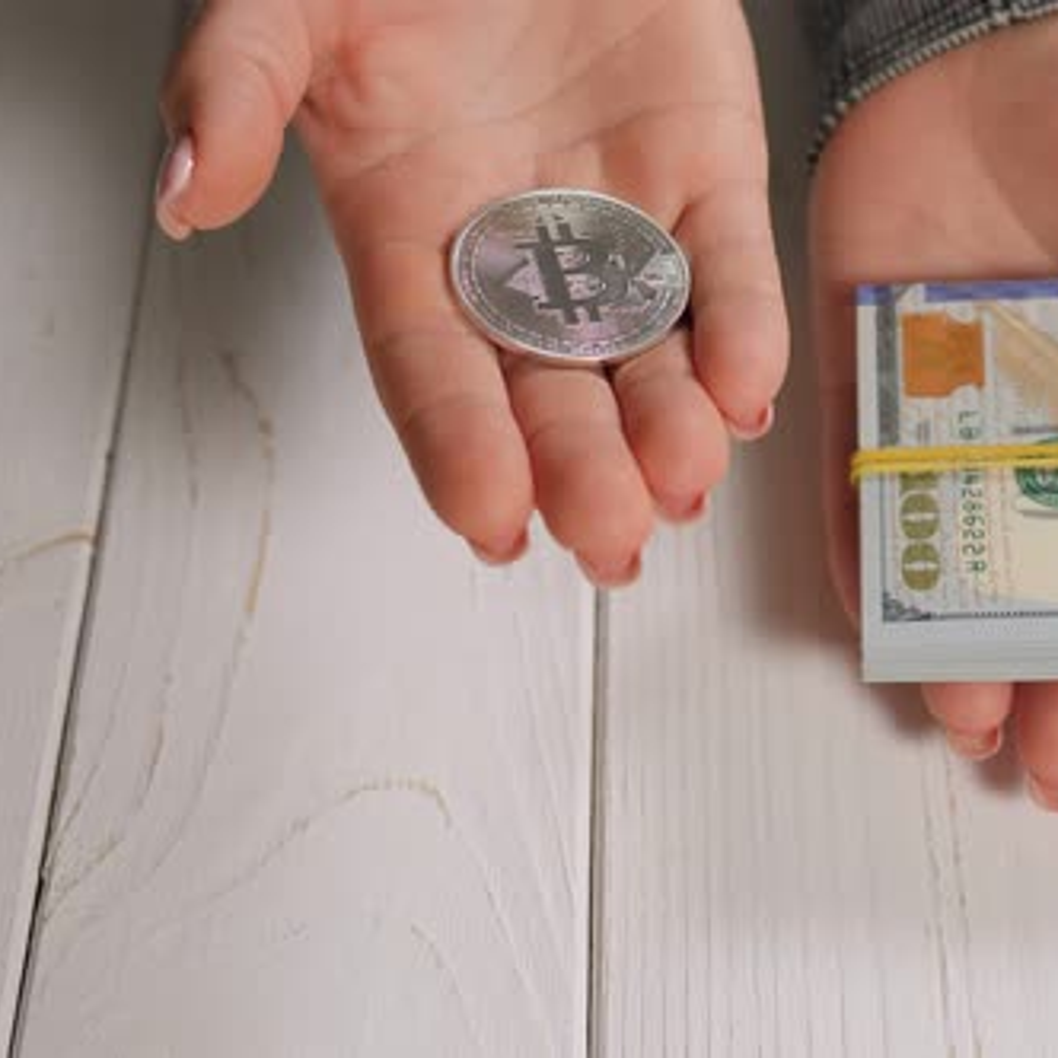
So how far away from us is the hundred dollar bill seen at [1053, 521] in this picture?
Approximately 456 millimeters.
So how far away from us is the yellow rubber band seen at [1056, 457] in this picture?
Approximately 461 millimeters.
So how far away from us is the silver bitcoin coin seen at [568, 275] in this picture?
Approximately 461 millimeters.
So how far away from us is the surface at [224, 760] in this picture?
Approximately 462 millimeters.
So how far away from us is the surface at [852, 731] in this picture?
Approximately 468 millimeters.
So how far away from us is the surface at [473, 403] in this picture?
Approximately 435 millimeters.
